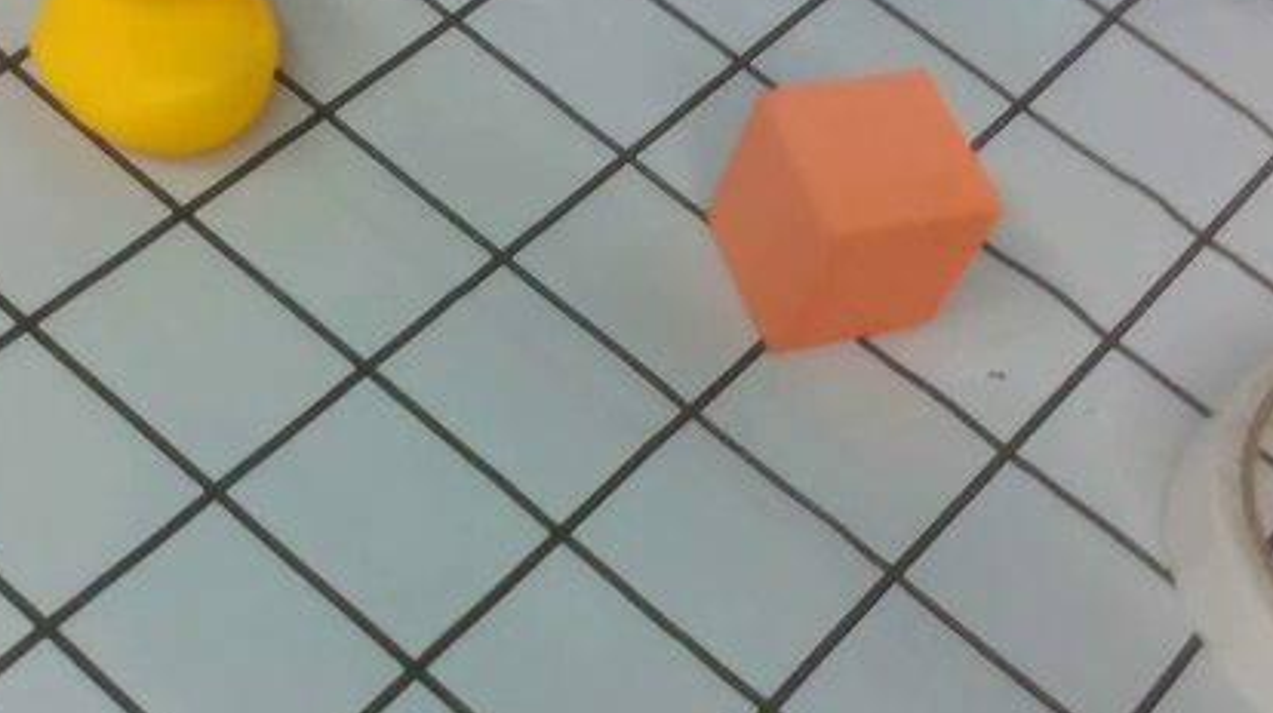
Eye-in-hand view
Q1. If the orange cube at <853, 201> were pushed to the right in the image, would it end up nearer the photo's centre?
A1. no

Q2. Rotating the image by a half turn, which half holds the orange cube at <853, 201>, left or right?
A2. left

